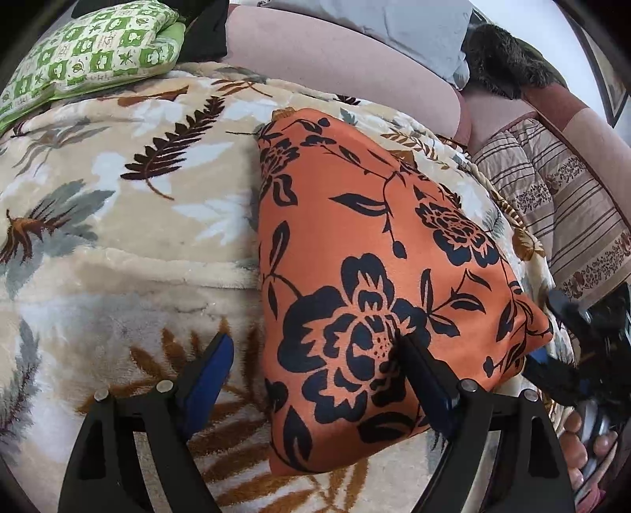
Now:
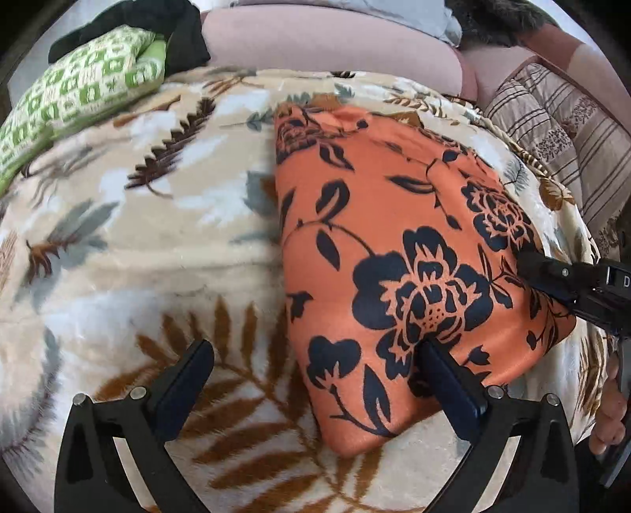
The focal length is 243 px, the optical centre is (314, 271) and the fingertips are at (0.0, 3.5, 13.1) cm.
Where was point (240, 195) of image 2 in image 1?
[244, 214]
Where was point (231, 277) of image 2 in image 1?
[231, 298]
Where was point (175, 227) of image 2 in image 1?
[174, 235]
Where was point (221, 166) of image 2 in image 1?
[225, 176]
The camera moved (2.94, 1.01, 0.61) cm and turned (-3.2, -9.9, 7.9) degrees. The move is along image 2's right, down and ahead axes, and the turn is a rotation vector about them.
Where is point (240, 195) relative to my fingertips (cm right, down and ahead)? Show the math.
Same point in image 1: (244, 214)
Lens distortion: small
With the camera's turn undone = (244, 214) rotated by (3.2, 9.9, -7.9) degrees = (279, 209)
Disparity in x = 279 - 240 = 39 px
Pixels from centre = 279 - 314 = -35 px
Depth = (focal length · move right - pixels from centre · move ahead) / disparity = (243 · 2.94 - (-35) · 0.61) / 39 = (714.42 - (-21.35)) / 39 = 735.77 / 39 = 18.9 cm
Right of the camera ≈ -6.1 cm
Down from the camera ≈ -6.3 cm
Offset = (right, down, depth) - fingertips = (-6.1, -6.3, 18.9) - (0.0, 3.5, 13.1) = (-6.1, -9.8, 5.8) cm
Between the fingers? no
